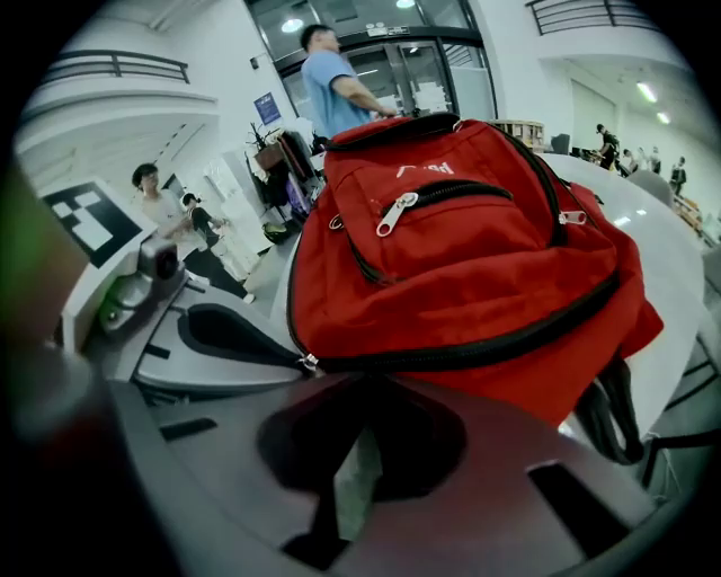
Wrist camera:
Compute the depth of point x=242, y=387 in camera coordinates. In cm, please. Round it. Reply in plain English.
Maybe 7 cm.
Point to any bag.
x=451, y=259
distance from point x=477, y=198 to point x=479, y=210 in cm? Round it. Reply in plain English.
My estimate is 1 cm.
